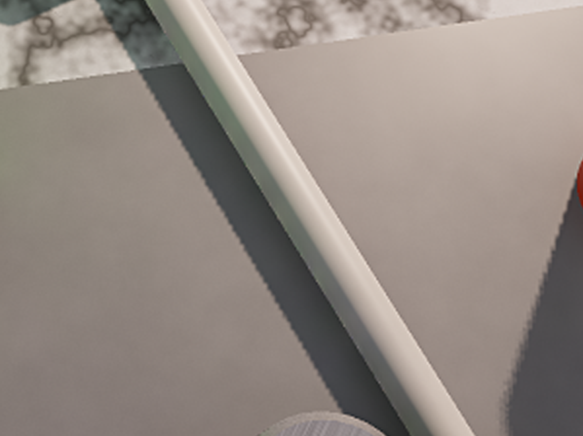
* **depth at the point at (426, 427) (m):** 0.57
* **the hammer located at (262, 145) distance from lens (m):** 0.60
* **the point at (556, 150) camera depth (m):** 0.66
